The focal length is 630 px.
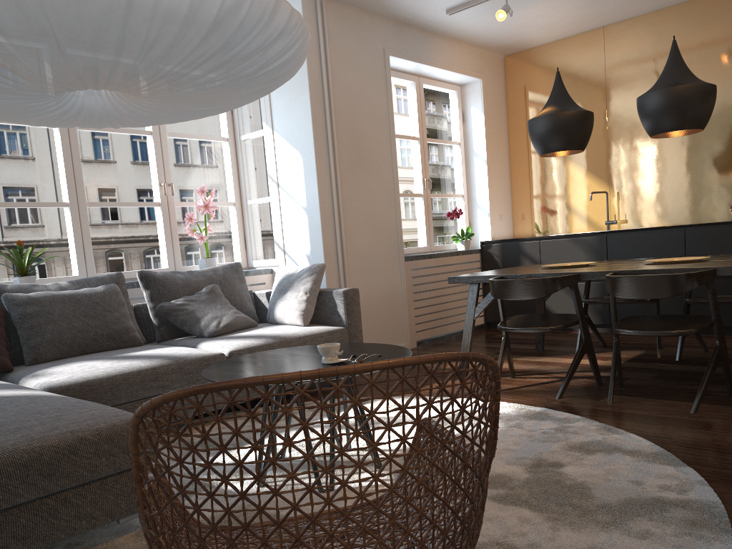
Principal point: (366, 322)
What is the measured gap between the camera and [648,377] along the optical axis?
3.81 metres

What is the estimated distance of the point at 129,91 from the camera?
6.54ft

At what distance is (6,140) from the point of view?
47.4m

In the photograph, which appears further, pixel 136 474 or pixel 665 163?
pixel 665 163

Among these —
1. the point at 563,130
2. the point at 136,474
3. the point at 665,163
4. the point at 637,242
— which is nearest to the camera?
the point at 136,474

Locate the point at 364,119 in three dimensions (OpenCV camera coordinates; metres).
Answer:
(-0.01, -1.63, 5.09)

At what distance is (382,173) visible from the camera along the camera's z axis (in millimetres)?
5265

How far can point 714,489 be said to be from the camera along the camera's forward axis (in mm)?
2138

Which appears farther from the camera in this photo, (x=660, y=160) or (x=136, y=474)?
(x=660, y=160)

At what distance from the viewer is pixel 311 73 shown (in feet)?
15.3

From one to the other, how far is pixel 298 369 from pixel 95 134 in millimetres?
53410

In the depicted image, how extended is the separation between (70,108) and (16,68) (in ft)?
1.60

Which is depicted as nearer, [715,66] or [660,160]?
[715,66]

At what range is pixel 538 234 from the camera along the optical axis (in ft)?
21.8

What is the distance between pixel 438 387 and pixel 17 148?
2172 inches

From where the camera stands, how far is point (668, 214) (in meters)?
5.76

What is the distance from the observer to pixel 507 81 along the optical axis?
21.8ft

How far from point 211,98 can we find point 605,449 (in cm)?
204

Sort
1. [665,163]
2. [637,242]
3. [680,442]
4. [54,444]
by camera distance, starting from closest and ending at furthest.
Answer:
[54,444], [680,442], [637,242], [665,163]

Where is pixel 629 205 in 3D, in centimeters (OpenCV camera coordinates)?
(249, -110, 598)

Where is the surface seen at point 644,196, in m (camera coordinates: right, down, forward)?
(2.59, -1.16, 5.88)

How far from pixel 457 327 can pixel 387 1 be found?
289 centimetres

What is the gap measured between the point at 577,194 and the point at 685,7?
1788mm
